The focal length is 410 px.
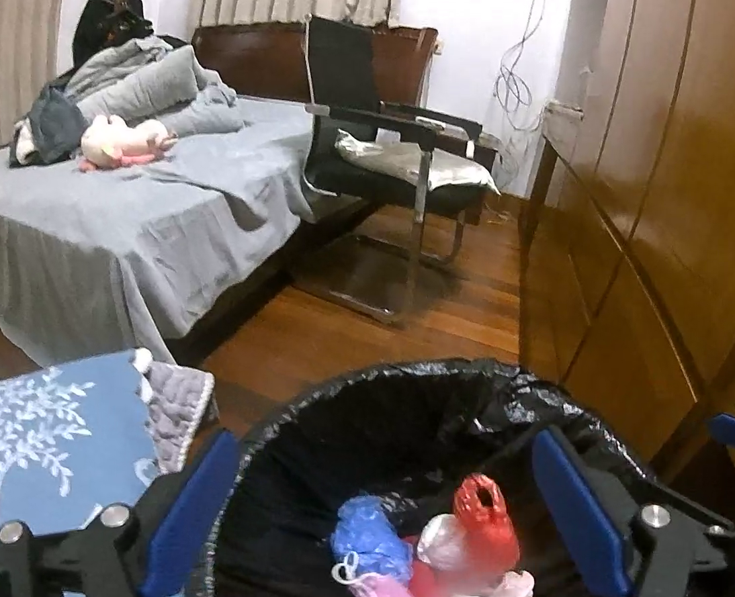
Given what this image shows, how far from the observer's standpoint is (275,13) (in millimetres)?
2226

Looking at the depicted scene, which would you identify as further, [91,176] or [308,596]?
[91,176]

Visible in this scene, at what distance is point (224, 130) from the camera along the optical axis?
4.765 ft

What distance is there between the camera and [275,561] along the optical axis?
0.794ft

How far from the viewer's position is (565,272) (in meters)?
0.955

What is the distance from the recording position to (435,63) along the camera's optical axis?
7.219 feet

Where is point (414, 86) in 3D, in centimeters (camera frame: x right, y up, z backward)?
(26.1, 126.1, -221.1)

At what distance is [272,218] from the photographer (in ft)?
3.868

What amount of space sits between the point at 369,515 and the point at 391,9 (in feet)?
8.527

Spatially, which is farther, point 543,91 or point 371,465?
point 543,91

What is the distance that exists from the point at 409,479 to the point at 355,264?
129.7 centimetres

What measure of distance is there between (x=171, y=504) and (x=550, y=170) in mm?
1859

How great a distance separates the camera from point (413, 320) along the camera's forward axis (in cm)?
137.5

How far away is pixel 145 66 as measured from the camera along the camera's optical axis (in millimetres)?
1250

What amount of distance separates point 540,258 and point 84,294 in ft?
4.531

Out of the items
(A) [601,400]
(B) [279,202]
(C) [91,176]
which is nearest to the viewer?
(A) [601,400]

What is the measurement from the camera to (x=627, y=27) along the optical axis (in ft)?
2.196

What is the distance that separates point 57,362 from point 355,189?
3.395ft

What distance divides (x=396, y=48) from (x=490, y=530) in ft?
8.241

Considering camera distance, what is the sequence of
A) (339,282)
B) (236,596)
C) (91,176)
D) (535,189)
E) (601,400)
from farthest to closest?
(535,189) > (339,282) > (91,176) > (601,400) > (236,596)

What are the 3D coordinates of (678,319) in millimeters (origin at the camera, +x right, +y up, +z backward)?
(341, -18, -361)

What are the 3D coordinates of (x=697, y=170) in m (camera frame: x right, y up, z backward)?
(0.394, 0.164, -0.364)
